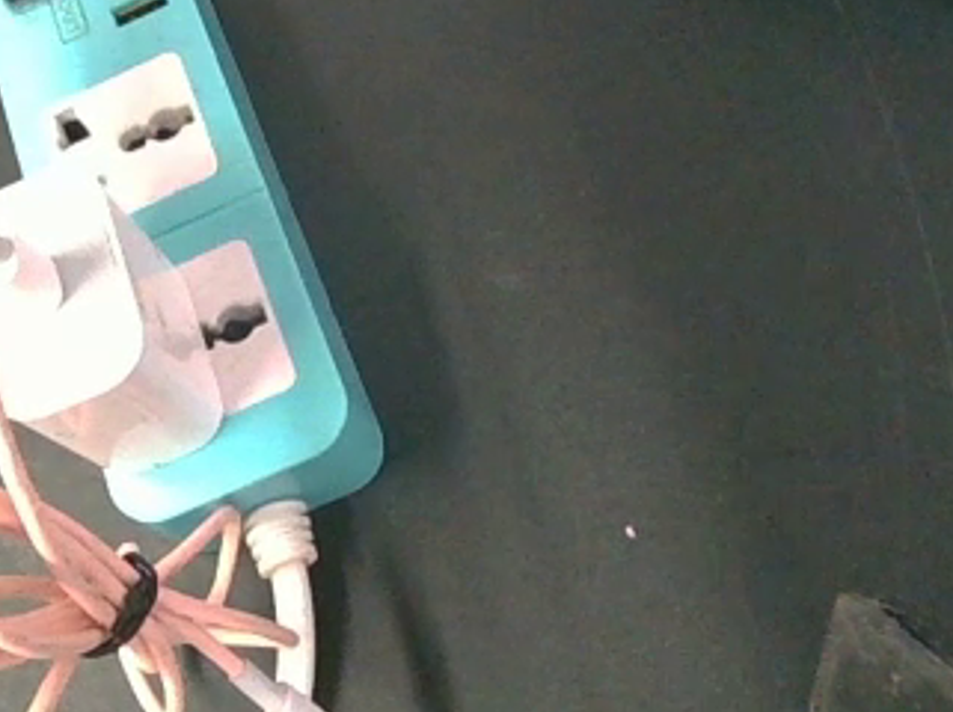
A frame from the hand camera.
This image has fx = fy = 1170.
- To group a napkin with the teal power strip, which side of the photo, left or right, should it be placed on?
(1) right
(2) left
- 2
- Rotate the picture 90 degrees clockwise: which edge, bottom or top, is the teal power strip now closer to?
(1) top
(2) bottom
- 1
